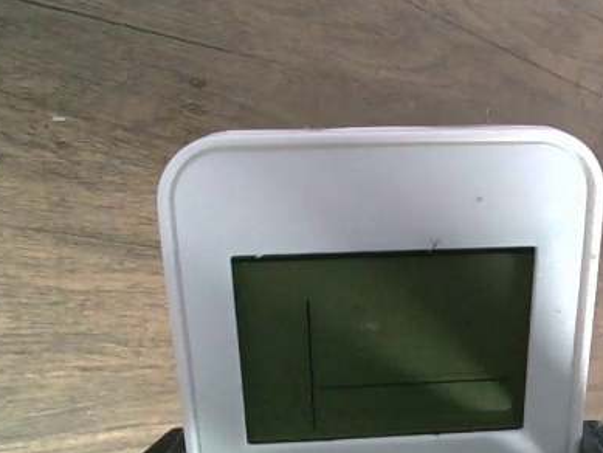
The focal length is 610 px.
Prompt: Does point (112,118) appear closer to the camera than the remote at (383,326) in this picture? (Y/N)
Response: N.

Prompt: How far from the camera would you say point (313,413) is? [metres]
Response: 0.076 m or so.

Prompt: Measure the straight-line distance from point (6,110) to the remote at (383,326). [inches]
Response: They're about 6.5 in apart.

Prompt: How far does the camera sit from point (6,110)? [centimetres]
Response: Maybe 19.6 cm.

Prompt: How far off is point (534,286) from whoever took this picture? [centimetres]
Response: Depth: 7.2 cm.

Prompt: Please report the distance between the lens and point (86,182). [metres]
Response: Maybe 0.210 m.

